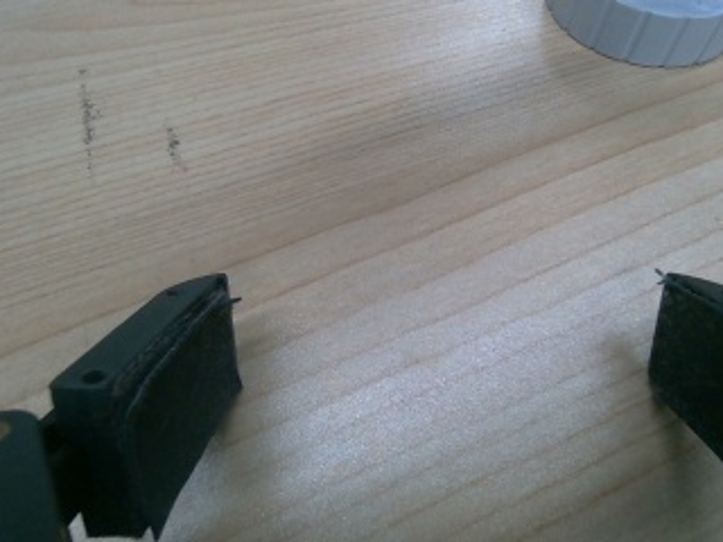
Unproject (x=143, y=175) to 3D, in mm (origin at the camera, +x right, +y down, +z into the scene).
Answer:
(-55, -24, 126)

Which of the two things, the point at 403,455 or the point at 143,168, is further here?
the point at 143,168

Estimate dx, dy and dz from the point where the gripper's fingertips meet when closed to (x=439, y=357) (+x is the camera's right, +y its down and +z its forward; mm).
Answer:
(0, 10, -13)

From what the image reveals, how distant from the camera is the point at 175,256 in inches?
4.52

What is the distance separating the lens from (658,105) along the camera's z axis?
0.128 m

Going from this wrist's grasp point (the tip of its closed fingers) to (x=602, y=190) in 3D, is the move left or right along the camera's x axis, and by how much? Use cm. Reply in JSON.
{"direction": "right", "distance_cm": 4.2}

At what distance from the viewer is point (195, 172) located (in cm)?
12.6

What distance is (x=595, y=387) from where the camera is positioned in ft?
0.312

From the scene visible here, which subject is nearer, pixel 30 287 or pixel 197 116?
pixel 30 287

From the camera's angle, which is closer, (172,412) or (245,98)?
(172,412)

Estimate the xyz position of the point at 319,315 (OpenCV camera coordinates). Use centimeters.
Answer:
(-0.9, 0.9, 10.6)

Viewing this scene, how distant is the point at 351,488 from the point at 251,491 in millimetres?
18

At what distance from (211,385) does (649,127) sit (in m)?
0.123

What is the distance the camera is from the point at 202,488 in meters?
0.092

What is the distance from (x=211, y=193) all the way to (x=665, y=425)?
0.112 metres

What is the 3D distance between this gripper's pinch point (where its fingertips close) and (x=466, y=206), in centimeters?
2.5

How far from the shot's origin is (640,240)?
4.32 inches

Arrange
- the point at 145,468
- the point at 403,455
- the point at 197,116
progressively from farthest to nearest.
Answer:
the point at 197,116
the point at 403,455
the point at 145,468

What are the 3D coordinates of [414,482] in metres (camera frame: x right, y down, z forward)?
(0.010, 0.039, 0.090)

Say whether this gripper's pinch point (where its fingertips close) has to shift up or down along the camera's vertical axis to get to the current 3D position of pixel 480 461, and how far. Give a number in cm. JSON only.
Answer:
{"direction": "down", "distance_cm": 2.8}

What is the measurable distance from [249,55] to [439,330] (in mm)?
99

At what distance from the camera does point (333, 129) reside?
0.130 meters

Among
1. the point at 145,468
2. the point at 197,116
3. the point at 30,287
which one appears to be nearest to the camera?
the point at 145,468

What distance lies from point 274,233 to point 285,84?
4.9cm

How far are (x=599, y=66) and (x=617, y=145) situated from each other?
29 millimetres

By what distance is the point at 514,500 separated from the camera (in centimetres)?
8.7

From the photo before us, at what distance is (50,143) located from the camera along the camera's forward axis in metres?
0.133
